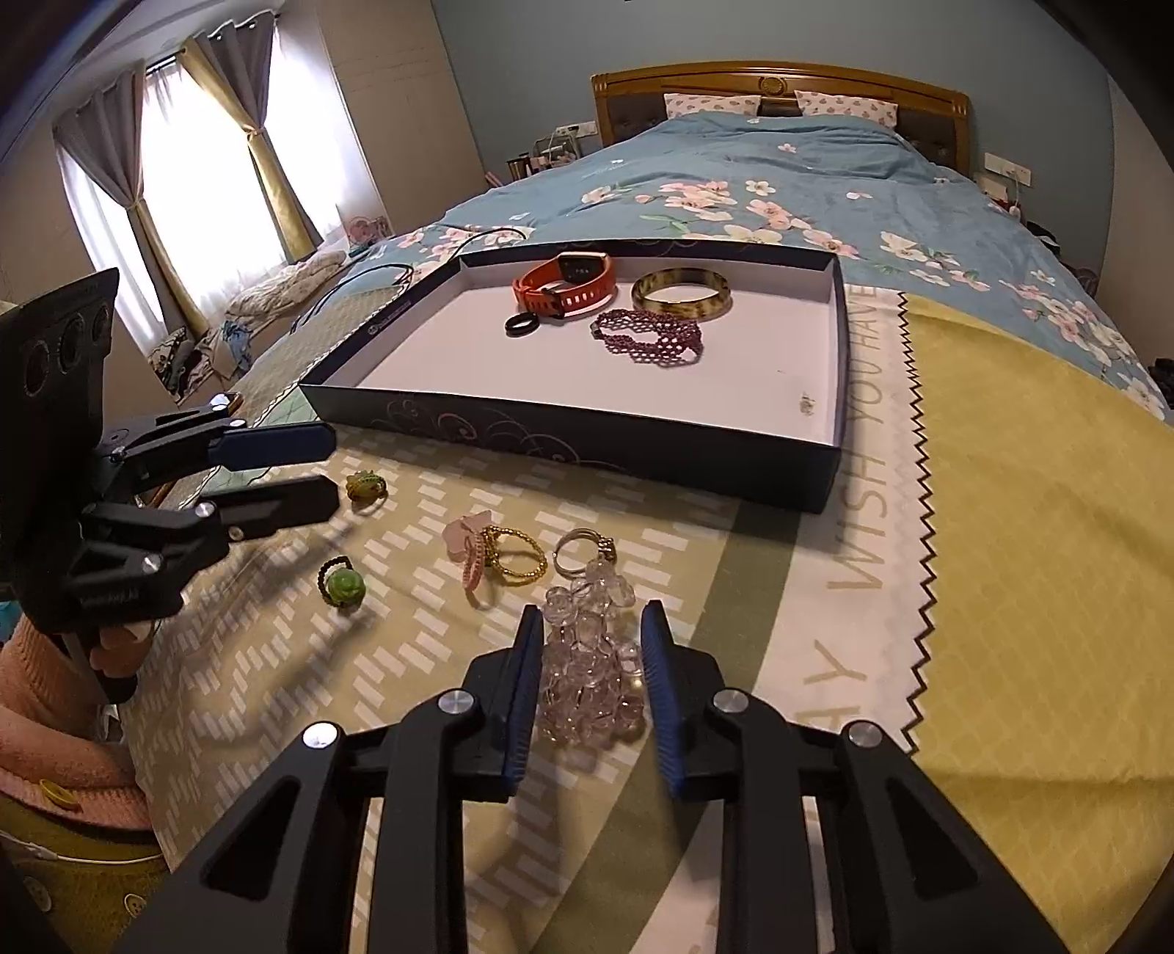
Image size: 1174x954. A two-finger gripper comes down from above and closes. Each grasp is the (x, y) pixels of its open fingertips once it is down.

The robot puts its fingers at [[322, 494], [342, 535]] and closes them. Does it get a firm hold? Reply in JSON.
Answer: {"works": false, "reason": "misses"}

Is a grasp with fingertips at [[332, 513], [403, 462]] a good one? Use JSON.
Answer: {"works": true}

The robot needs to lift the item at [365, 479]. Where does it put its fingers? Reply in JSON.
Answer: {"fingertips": [[360, 467], [376, 511]]}

